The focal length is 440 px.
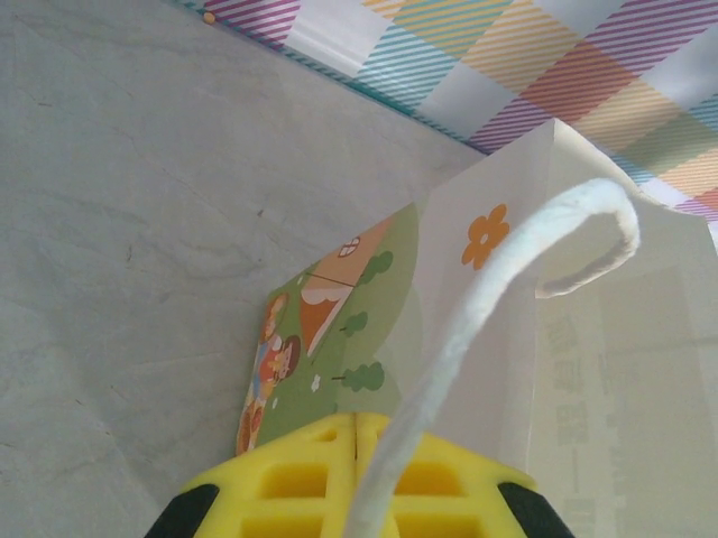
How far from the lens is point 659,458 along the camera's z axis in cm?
17.6

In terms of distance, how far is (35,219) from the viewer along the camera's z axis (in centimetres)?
30.9

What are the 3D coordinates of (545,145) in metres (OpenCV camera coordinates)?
(0.064, -0.041, 0.145)

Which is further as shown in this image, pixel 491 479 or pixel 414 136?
pixel 414 136

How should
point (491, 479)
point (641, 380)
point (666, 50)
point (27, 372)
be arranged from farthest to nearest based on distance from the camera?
point (666, 50), point (27, 372), point (641, 380), point (491, 479)

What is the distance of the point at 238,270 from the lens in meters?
0.37

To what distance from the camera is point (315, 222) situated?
0.42 metres

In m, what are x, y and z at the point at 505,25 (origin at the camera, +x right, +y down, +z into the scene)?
(0.153, -0.247, 0.438)

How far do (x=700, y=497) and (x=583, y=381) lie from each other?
57mm

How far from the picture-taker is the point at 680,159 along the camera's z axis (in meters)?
0.58

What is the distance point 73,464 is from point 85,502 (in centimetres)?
2.5

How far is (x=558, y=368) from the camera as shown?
0.21m

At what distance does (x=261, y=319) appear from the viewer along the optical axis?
36.3 cm

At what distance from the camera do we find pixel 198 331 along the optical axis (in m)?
0.34

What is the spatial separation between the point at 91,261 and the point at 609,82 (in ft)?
1.78

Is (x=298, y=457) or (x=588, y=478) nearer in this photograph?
(x=298, y=457)

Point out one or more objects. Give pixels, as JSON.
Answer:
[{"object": "handle", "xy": [452, 340]}]

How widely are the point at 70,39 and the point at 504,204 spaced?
401 millimetres
